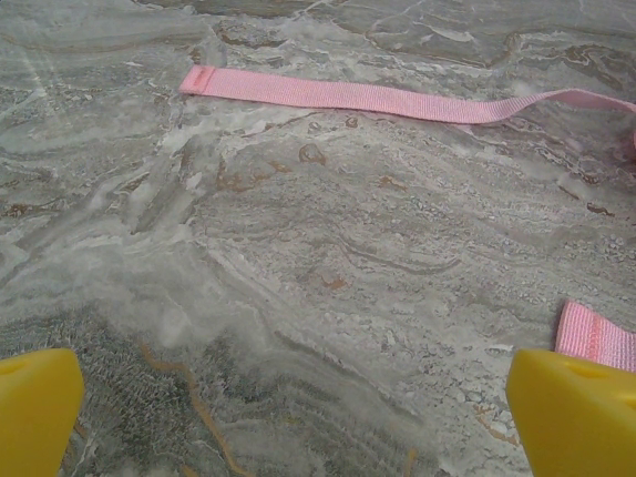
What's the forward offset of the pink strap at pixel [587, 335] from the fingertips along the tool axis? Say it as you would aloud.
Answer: six centimetres
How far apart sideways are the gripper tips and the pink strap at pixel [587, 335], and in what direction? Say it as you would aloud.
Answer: right eleven centimetres
